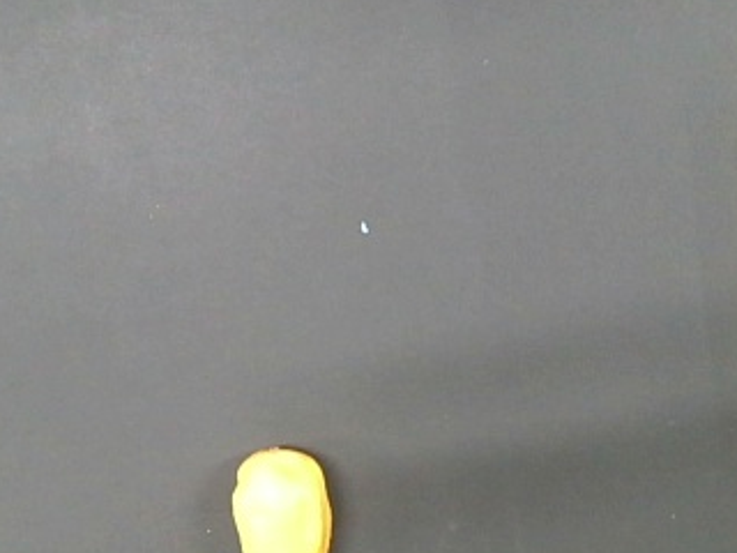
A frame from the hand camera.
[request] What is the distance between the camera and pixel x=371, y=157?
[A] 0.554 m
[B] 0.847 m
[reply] A
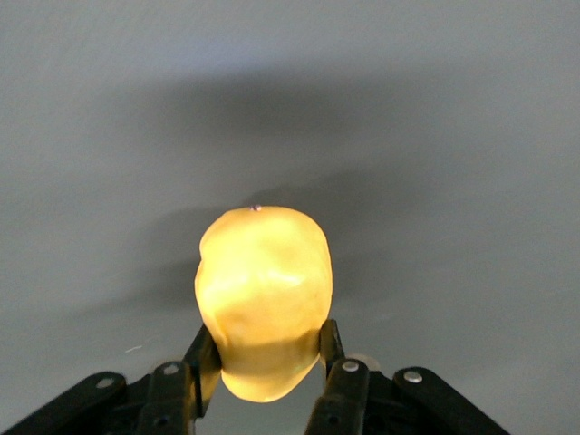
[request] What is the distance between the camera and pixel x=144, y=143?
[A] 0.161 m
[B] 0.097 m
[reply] A
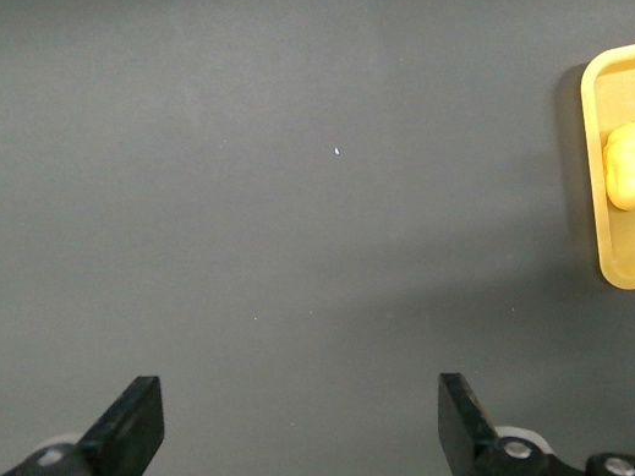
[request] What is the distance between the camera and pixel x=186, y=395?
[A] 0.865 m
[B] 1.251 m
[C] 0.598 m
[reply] C
